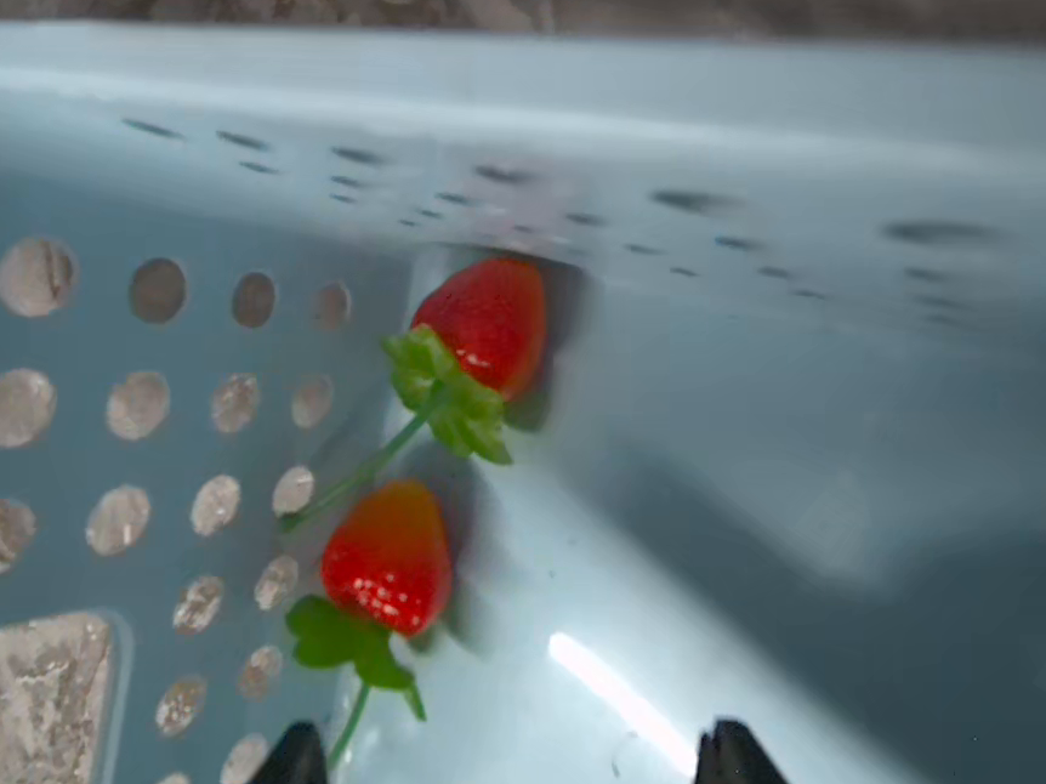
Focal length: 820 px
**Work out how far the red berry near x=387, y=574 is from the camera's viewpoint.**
The z-distance from the camera to the red berry near x=387, y=574 is 13.4 cm.

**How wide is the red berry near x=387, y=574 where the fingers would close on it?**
The red berry near x=387, y=574 is approximately 2.1 cm in width.

